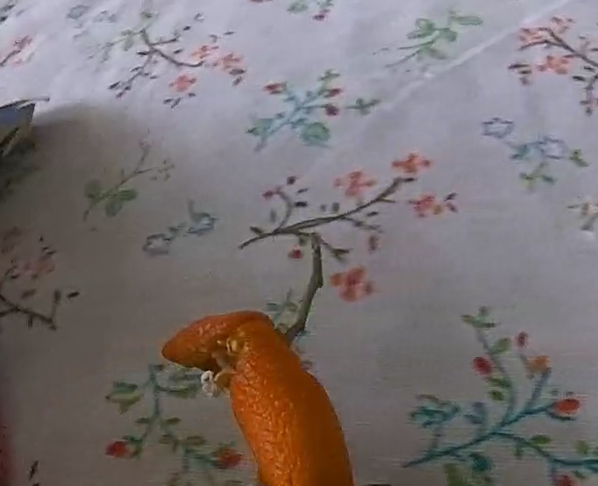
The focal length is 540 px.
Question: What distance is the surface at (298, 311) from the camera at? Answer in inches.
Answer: Approximately 6.0 inches.

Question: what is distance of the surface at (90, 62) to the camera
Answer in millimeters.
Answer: Approximately 237 millimeters.

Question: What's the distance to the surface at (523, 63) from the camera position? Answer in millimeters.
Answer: Approximately 188 millimeters.

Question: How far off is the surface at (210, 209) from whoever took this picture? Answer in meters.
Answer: Approximately 0.179 meters.

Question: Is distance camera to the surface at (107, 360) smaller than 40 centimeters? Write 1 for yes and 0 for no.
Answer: 1

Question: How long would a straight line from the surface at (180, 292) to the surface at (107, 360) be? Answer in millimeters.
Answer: Approximately 27 millimeters.

